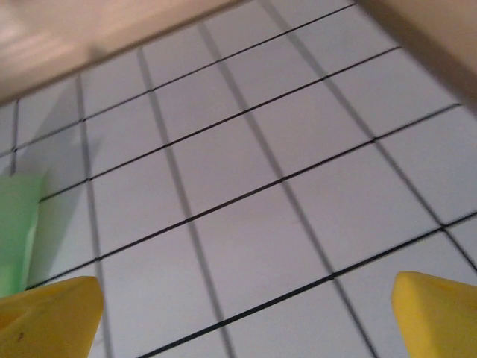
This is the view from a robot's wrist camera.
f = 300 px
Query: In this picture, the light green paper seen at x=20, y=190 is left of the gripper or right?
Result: left
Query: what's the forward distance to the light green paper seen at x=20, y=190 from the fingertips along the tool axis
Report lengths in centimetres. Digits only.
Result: 23.9
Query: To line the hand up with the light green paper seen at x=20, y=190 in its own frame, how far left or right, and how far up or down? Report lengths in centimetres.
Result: 26.4 to the left; 9.2 down
